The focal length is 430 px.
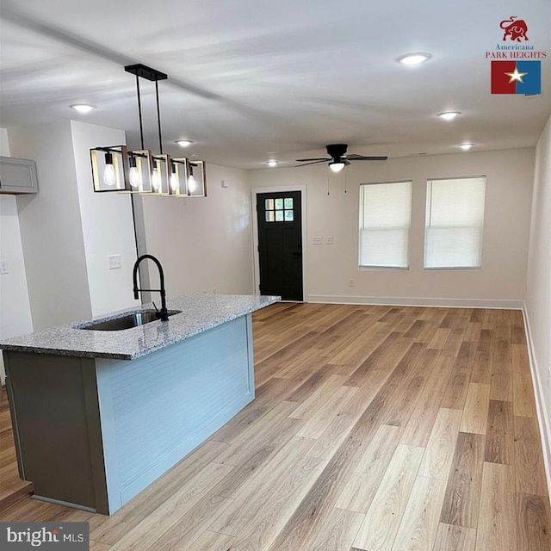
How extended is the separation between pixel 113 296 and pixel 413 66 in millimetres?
3251

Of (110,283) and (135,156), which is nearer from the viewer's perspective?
(135,156)

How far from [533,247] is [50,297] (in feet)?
17.6

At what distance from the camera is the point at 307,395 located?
3.67 m

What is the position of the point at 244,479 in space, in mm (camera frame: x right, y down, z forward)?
(-182, 1183, 2500)

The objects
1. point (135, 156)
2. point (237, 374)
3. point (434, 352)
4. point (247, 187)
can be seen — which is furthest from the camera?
point (247, 187)

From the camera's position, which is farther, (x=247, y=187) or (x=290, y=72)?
(x=247, y=187)

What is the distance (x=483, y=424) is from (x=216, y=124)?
328 cm

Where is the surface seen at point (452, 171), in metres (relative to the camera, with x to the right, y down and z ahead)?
(2.69, -1.57, 6.56)

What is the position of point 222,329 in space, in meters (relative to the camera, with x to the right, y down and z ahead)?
(-0.39, 0.39, 3.16)

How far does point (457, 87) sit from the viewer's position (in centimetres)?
300

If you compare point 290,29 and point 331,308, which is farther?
point 331,308

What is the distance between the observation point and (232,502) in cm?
230

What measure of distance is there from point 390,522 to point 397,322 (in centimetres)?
418

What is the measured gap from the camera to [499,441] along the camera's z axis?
2.83 m

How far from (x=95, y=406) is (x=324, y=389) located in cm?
213

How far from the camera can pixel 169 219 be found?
5891 mm

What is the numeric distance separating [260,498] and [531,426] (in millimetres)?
1986

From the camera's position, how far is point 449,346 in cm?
489

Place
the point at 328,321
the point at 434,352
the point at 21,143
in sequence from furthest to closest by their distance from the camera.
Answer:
1. the point at 328,321
2. the point at 434,352
3. the point at 21,143

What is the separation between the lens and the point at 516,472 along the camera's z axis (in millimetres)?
2480

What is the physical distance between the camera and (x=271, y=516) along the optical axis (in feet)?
7.16

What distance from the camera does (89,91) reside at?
2949 mm
